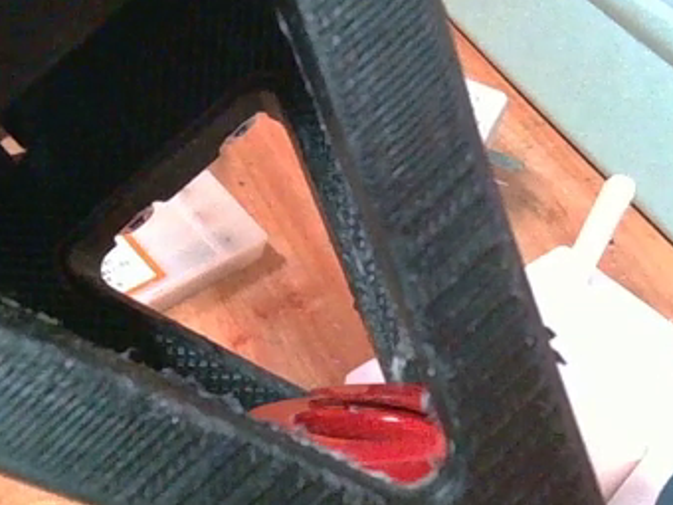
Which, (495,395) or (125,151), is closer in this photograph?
(495,395)

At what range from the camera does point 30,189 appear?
0.10 m

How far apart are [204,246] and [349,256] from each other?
25.3 cm

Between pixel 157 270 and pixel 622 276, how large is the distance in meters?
0.24

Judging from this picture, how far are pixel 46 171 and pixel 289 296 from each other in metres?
0.26

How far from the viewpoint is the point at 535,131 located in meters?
0.51

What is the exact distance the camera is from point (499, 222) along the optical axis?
0.06m

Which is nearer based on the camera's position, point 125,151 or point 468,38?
point 125,151

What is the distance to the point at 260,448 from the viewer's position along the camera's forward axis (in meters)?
0.05

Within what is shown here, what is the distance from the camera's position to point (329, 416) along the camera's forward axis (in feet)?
0.25

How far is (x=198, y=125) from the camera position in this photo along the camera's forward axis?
10.2 centimetres

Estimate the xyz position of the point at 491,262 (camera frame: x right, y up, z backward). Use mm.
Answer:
(11, -1, -56)

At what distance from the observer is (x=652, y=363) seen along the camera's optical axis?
34.2cm

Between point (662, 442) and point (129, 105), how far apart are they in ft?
0.92

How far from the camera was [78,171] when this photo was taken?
0.10 meters

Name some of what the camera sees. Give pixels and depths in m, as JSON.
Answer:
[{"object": "bare peg", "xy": [606, 220], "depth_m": 0.346}, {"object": "white fixture", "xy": [612, 365], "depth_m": 0.339}]

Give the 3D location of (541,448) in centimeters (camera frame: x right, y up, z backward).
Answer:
(1.6, -1.5, -5.7)

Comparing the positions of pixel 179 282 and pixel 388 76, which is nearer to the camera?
pixel 388 76
